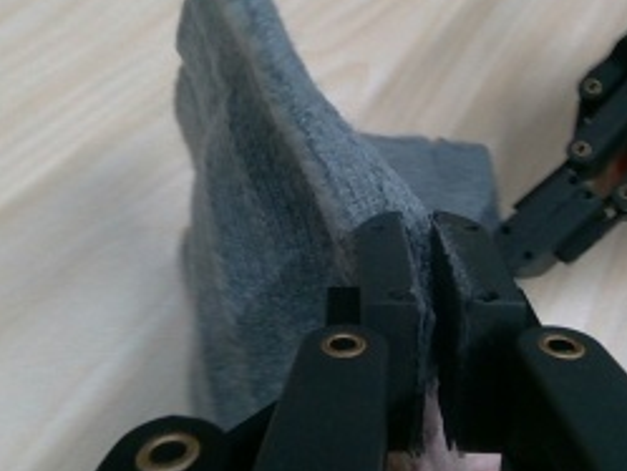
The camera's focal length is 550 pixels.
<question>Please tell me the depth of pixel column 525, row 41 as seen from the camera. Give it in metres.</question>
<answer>0.267m</answer>
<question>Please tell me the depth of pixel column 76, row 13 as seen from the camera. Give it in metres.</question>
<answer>0.229m</answer>
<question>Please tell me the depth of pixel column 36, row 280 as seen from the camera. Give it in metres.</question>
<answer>0.174m</answer>
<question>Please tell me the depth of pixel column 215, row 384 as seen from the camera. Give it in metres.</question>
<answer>0.165m</answer>
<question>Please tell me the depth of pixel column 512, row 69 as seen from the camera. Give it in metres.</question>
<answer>0.256m</answer>
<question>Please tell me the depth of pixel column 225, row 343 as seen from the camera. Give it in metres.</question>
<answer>0.166m</answer>
